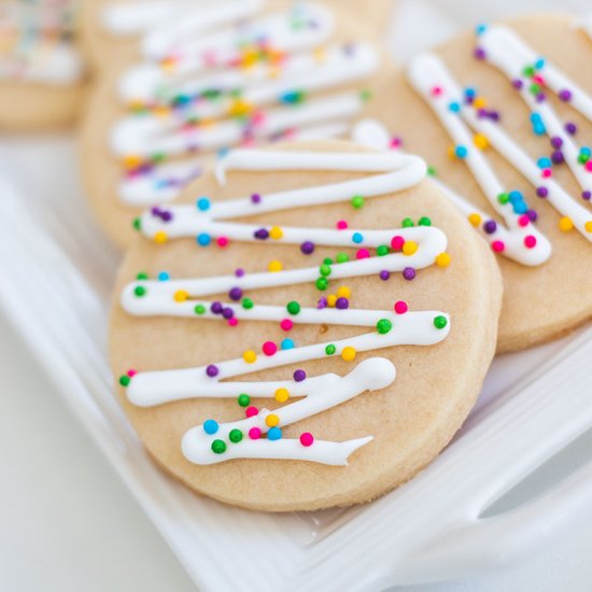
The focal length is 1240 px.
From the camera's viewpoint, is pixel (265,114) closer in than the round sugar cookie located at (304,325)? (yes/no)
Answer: no
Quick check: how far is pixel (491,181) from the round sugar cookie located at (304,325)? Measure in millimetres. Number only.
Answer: 42
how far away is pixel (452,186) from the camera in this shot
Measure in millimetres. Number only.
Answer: 226
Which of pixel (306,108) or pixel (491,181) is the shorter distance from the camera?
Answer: pixel (491,181)
